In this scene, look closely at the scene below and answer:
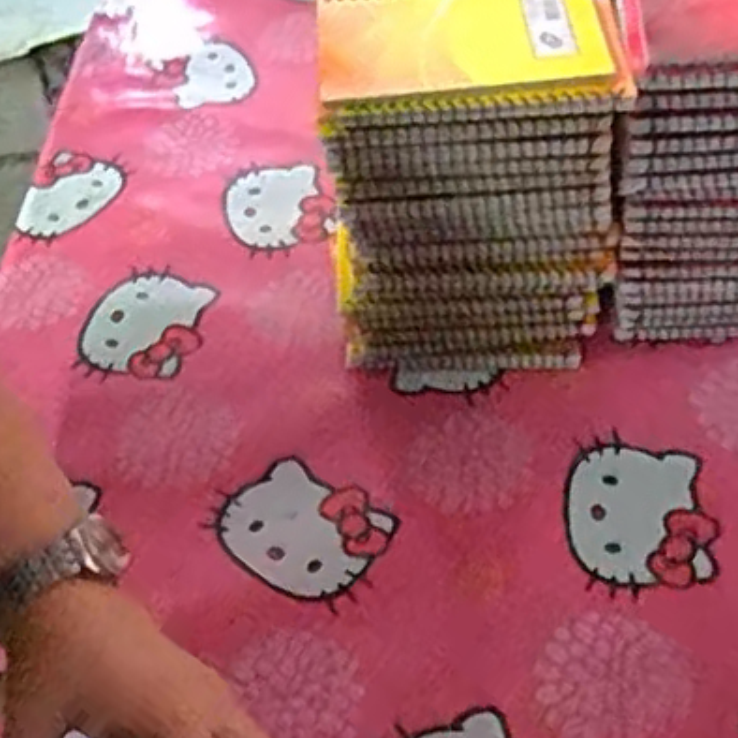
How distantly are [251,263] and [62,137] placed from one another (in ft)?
0.642

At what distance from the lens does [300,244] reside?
0.667m

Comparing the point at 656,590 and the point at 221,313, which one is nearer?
the point at 656,590

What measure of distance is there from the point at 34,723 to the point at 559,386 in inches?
13.07

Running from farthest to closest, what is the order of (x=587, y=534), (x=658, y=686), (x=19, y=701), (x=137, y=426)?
(x=137, y=426)
(x=587, y=534)
(x=658, y=686)
(x=19, y=701)

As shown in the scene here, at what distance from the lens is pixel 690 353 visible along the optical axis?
1.974 ft

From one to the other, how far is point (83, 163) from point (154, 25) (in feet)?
0.556

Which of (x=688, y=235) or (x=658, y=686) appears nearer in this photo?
(x=658, y=686)

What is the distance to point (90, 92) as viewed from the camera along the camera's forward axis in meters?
0.784

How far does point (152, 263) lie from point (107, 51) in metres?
0.238

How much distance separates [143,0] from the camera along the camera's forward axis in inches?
33.53

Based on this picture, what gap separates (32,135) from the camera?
1.316 metres

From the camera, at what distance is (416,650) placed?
0.509m

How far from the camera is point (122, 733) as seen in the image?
373 mm

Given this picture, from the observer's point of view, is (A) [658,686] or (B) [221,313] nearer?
(A) [658,686]

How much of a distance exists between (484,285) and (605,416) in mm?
99

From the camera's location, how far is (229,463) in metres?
0.580

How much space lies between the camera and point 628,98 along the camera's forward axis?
0.466 metres

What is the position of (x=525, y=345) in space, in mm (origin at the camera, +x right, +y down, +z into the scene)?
(88, -14, 597)

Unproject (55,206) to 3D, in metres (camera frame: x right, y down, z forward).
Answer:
(-0.213, -0.110, 0.703)

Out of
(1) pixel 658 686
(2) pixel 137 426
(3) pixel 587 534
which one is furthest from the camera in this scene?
(2) pixel 137 426

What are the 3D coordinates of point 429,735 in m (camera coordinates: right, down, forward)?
(0.027, 0.163, 0.484)

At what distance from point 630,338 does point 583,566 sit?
14.3cm
